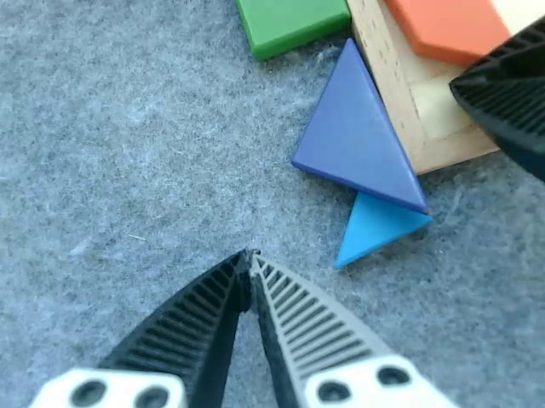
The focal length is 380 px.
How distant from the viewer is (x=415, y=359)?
125 mm

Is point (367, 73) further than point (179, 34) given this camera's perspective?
No

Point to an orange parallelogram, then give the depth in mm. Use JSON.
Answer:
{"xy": [450, 25], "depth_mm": 122}

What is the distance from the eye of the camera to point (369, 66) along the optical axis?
0.13 m

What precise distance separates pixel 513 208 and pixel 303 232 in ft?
0.22

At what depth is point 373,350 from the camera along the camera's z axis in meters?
0.08

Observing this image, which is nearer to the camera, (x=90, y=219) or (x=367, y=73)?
(x=367, y=73)

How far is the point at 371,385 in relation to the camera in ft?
0.23

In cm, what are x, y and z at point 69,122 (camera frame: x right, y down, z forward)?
(-8.0, -3.2, 15.2)

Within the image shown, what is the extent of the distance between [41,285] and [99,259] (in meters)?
0.03

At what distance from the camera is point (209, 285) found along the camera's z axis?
0.11m

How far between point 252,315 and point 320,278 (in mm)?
27

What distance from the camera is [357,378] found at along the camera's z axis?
72mm

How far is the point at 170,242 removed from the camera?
14.2 cm

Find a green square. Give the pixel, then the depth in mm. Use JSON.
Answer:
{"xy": [289, 21], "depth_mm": 132}

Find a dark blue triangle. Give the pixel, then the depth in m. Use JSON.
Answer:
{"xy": [361, 135], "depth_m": 0.120}

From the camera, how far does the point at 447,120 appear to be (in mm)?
122

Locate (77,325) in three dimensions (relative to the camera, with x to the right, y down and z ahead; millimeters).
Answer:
(-73, 45, 144)

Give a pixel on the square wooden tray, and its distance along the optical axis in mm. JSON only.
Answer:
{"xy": [427, 114], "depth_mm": 125}

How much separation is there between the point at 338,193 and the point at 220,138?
4.8 cm

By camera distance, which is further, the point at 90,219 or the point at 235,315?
the point at 90,219

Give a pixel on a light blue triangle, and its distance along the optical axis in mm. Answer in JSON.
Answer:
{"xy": [375, 228], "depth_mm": 121}
